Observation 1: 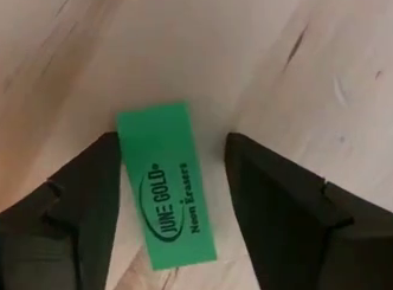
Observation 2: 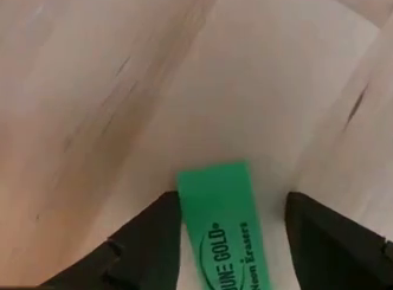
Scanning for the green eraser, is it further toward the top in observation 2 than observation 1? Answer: No
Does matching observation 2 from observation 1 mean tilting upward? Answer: Yes
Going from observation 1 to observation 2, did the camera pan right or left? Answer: Left
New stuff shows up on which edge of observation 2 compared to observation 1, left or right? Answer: Left
